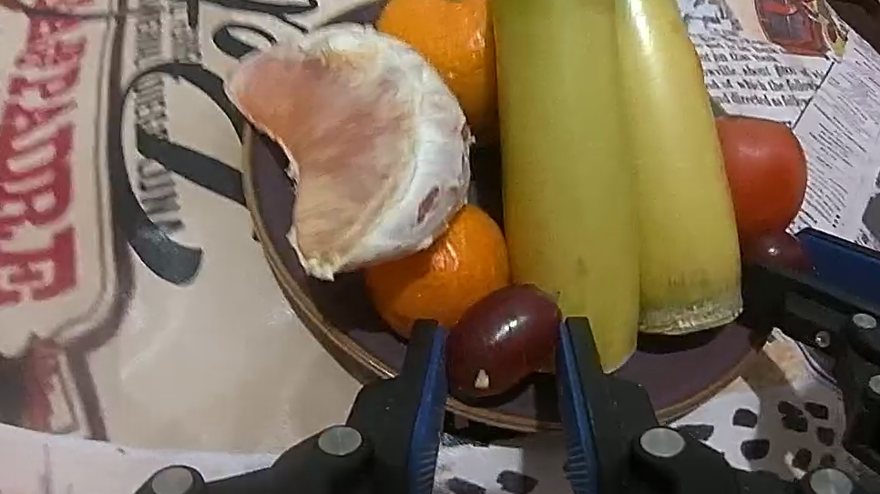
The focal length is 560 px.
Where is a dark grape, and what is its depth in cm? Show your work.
Pixel: (500, 339)
Endpoints: (484, 297), (518, 389)
Span in pixels = sqrt((518 - 484)^2 + (389 - 297)^2) = 98 px
Physical span: about 2.1 cm
Distance = focal length * physical span / span in pixels = 560 * 2.1 / 98 = 12.0 cm
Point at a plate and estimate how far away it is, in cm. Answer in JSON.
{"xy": [506, 411], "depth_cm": 12.7}
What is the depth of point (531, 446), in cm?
14.3
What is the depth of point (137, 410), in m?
0.121
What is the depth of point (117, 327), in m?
0.130
